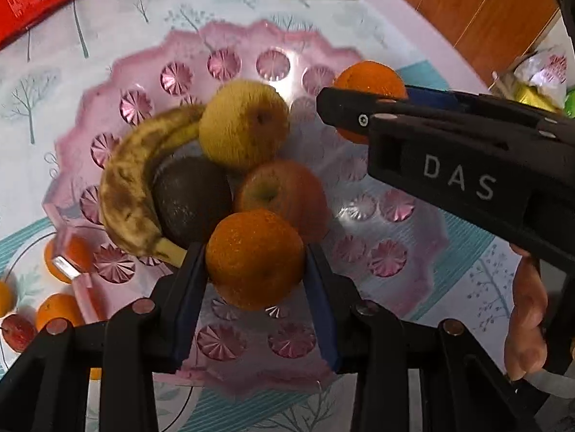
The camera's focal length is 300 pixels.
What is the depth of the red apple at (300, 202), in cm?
20.1
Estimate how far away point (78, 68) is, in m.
0.299
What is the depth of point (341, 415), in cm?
17.2
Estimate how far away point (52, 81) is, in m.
0.290
